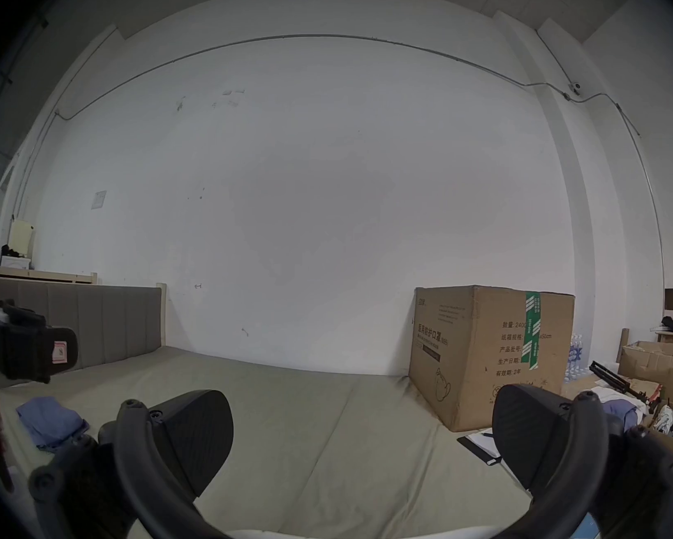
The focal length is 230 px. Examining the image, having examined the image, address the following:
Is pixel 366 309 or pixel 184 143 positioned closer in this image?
pixel 366 309

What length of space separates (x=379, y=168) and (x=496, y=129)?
1.102 metres

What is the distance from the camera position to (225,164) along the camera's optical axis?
132.2 centimetres

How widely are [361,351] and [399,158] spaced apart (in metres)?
1.168

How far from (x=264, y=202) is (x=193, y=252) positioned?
1.738 feet

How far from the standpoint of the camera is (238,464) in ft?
1.289

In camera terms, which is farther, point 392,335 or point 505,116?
point 505,116

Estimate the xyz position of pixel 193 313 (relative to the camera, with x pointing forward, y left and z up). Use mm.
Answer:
(1233, 869, -251)

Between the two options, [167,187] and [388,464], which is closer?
[388,464]

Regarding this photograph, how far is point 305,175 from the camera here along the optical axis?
1308mm

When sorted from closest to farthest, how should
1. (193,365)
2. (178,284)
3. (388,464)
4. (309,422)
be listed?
(388,464)
(309,422)
(193,365)
(178,284)

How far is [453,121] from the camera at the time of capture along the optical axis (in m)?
1.343

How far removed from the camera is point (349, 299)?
123.6cm

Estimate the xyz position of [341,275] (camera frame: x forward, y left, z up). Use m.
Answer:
(1.249, -0.028, -0.034)

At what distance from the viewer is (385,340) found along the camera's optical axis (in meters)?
1.209

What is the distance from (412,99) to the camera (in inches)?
53.87

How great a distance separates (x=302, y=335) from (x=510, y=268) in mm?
1354

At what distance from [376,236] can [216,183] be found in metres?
1.051

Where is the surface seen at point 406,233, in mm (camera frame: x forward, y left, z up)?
(1264, -392, 208)

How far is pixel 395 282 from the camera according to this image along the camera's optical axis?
1.240 metres

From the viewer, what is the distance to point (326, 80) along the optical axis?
1396 millimetres

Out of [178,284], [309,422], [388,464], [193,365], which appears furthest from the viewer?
[178,284]

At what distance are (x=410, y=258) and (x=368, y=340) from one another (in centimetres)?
50.7
